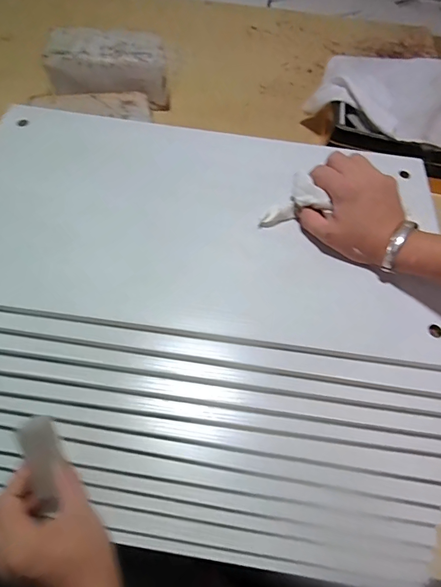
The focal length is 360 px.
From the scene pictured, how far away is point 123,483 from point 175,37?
0.898 metres

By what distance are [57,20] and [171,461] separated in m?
0.985

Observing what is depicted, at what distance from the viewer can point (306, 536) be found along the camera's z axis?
0.361 meters

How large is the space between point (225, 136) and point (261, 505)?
17.22 inches

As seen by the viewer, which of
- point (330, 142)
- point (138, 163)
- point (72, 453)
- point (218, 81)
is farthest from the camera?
point (218, 81)

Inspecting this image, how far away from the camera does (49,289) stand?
1.216 ft

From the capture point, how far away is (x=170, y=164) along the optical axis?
44.3 cm

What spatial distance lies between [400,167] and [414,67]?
0.303 m

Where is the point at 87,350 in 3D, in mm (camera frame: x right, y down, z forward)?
(-128, 55, 342)

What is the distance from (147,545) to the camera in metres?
0.359

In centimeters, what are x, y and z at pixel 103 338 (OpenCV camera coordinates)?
(-11.2, 4.3, 34.1)

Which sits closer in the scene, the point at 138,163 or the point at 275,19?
the point at 138,163

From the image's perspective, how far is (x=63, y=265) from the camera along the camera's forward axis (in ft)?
1.272

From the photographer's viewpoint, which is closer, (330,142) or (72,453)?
(72,453)

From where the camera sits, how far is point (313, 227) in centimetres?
38.4

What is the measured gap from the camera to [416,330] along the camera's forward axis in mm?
361

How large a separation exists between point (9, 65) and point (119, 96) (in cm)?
29.9

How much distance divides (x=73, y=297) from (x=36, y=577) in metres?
0.240

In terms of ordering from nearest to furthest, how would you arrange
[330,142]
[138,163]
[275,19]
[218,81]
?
[138,163] → [330,142] → [218,81] → [275,19]

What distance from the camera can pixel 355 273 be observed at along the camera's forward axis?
15.11 inches

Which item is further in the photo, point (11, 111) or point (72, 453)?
point (11, 111)

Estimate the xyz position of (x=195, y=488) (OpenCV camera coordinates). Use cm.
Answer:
(-2.5, 19.8, 36.1)

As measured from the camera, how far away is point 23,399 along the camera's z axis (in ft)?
1.149
